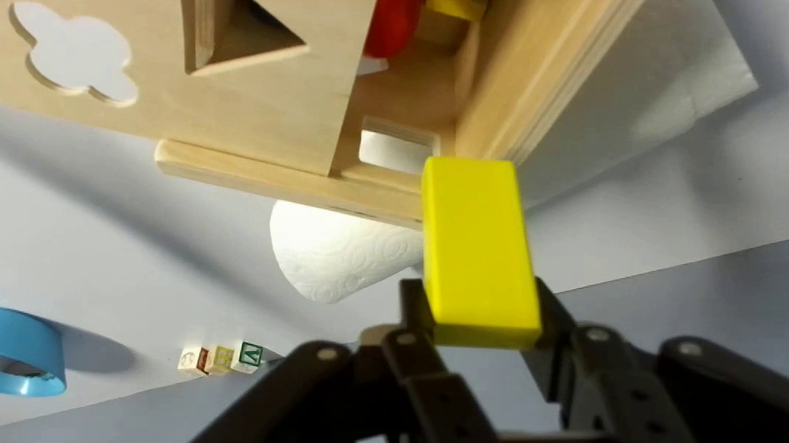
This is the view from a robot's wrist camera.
* **the yellow block @ (479, 237) real width:** 3.2 cm
* **the taller wooden cube @ (262, 91) z-depth:** 19.9 cm
* **the yellow block @ (479, 237) range from camera:** 16.5 cm
